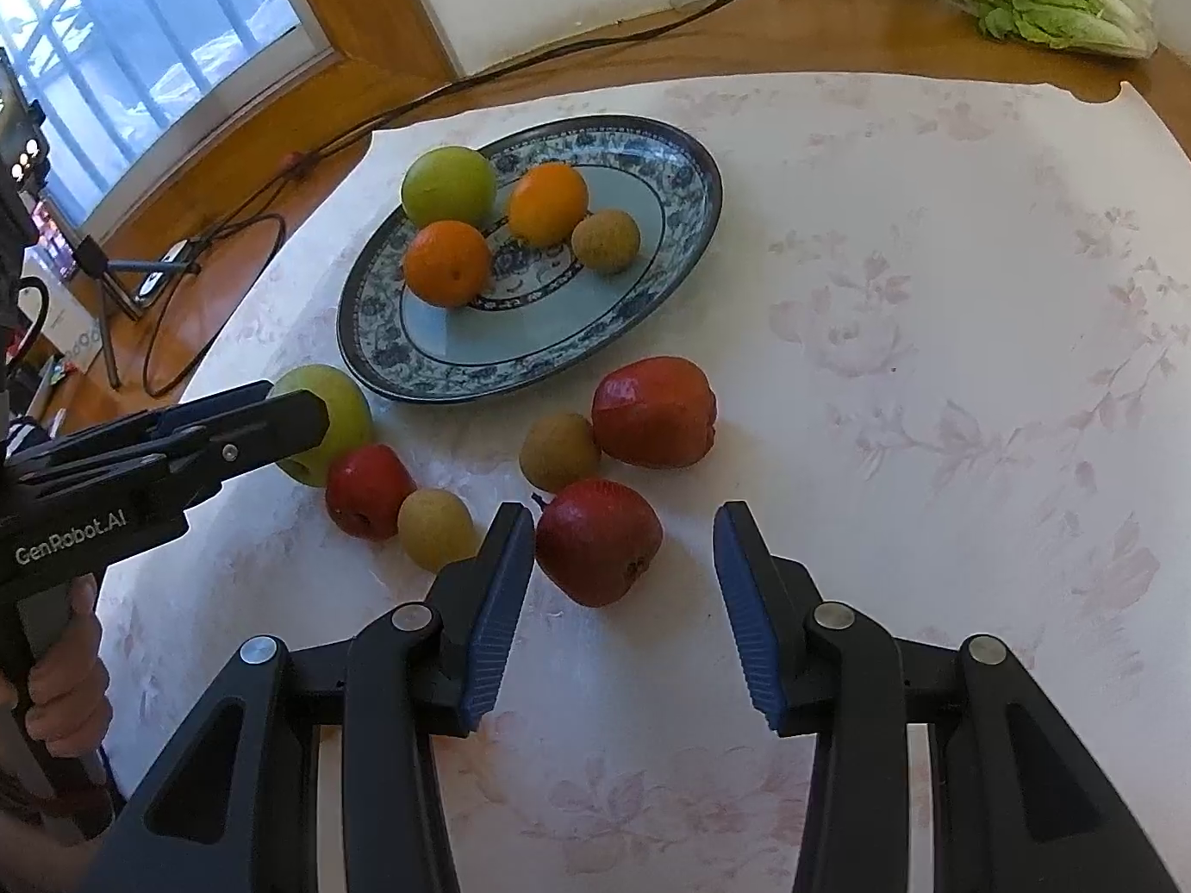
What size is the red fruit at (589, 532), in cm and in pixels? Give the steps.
Actual size ≈ 2.7 cm
Endpoints: (552, 501), (639, 575)
Size in pixels = √((639 - 552)² + (575 - 501)²) = 114 px
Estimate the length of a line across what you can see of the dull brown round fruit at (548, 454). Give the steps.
Actual size ≈ 2.3 cm
Endpoints: (519, 464), (595, 440)
Size in pixels = √((595 - 519)² + (464 - 440)²) = 80 px
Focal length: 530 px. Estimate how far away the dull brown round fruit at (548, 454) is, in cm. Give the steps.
Depth = focal length × actual size / size in pixels = 530 × 2.3 / 80 = 15.2 cm
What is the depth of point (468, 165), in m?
0.218
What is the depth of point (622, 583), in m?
0.119
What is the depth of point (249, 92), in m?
0.458
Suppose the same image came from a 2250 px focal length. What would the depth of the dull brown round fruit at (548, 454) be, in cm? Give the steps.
Depth = focal length × actual size / size in pixels = 2250 × 2.3 / 80 = 64.7 cm
